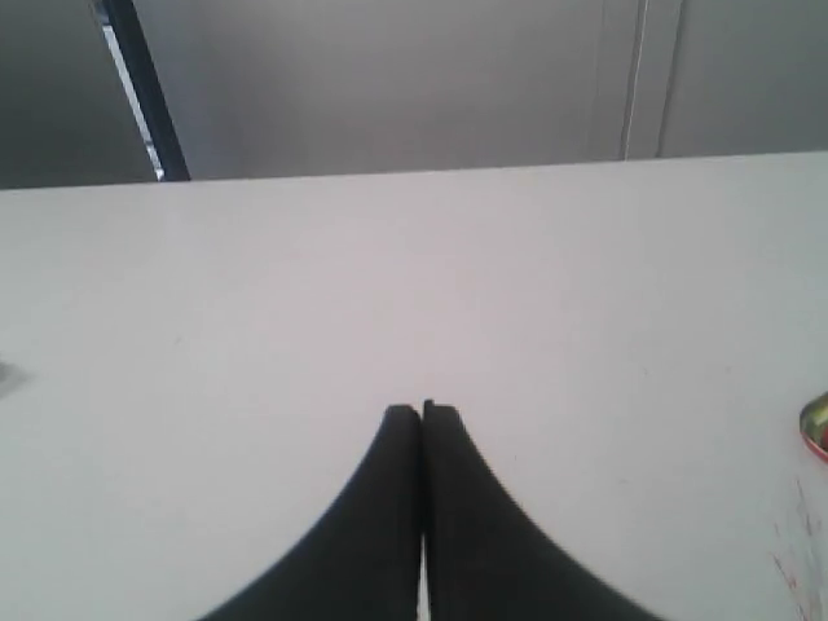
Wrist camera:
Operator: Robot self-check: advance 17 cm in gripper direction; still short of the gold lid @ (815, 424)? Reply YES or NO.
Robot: YES
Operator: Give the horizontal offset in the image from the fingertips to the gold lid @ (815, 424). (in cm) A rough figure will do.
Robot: right 25 cm
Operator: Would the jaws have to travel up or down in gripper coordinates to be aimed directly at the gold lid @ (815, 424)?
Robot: down
